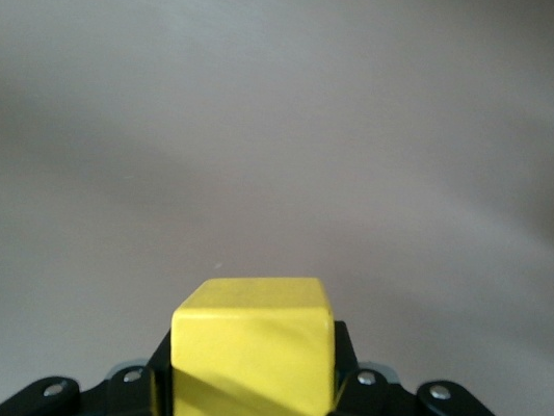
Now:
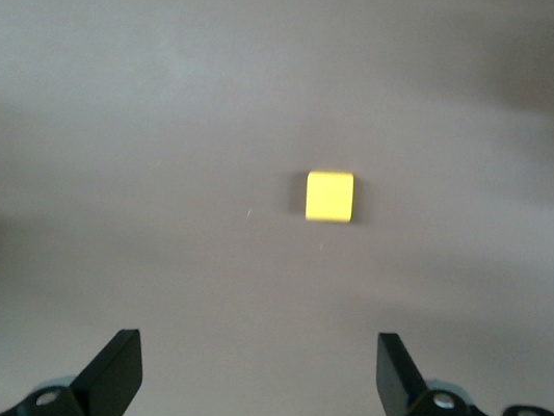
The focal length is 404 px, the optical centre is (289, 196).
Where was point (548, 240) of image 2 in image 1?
[540, 398]
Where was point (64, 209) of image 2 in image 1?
[4, 193]
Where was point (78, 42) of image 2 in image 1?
[67, 1]
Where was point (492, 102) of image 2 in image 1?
[533, 232]
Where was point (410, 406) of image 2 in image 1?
on the gripper
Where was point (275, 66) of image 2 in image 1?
[298, 109]
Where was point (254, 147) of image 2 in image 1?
[245, 194]
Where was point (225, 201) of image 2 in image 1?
[194, 244]
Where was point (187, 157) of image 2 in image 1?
[164, 181]
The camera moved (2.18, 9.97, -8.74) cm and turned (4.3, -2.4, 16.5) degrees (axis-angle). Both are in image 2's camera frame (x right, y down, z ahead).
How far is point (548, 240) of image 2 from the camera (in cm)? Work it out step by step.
Match in image 1: (540, 398)
Lens distortion: small
Corrected for the turn = (540, 398) rotated by (-4.3, 2.4, -16.5) degrees = (629, 355)
Disparity in y = 355 - 240 = 115 px
Pixels from centre = 355 - 196 = 159 px
Depth = (focal length · move down - pixels from centre · move ahead) / disparity = (404 · 9.97 - 159 · (-8.74)) / 115 = (4027.88 - (-1389.66)) / 115 = 5417.54 / 115 = 47.1 cm
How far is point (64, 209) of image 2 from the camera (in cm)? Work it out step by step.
Match in image 1: (4, 193)
Lens distortion: small
Corrected for the turn = (4, 193) rotated by (-4.3, 2.4, -16.5) degrees = (41, 300)
Disparity in y = 300 - 209 = 91 px
Pixels from centre = 300 - 196 = 104 px
Depth = (focal length · move down - pixels from centre · move ahead) / disparity = (404 · 9.97 - 104 · (-8.74)) / 91 = (4027.88 - (-908.96)) / 91 = 4936.84 / 91 = 54.3 cm
